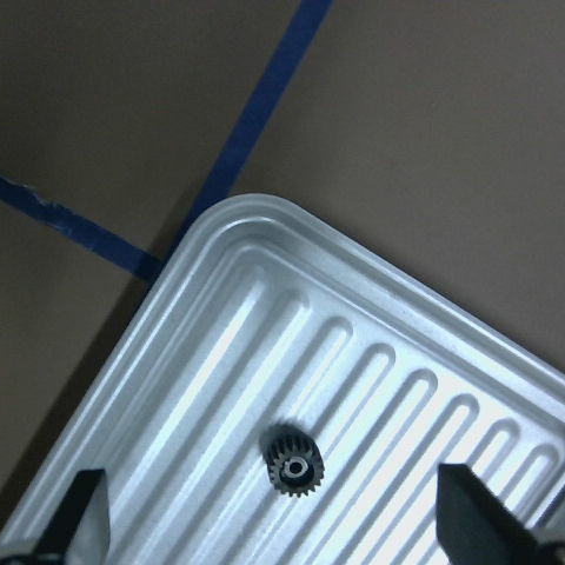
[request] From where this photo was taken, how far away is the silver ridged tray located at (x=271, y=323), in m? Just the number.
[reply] 0.209
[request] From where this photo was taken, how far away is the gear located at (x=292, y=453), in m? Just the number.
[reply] 0.204
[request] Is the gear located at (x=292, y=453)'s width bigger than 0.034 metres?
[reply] Nope.
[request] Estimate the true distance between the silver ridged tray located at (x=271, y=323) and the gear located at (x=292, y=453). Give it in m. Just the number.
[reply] 0.049
